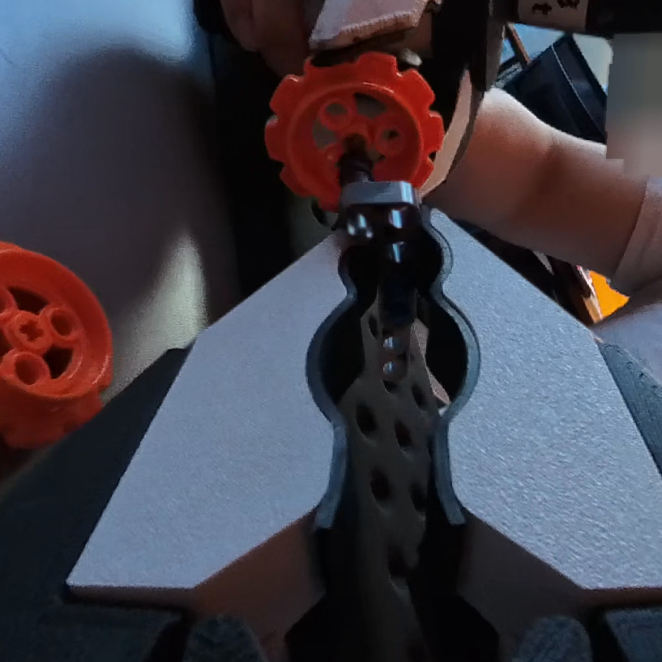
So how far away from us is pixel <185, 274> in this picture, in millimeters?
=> 196 mm
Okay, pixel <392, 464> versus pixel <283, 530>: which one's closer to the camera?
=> Pixel <283, 530>
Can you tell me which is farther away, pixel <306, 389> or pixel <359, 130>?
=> Pixel <359, 130>
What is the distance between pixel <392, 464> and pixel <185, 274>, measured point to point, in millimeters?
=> 85 mm
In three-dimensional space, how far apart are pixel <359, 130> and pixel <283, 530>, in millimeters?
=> 98 mm
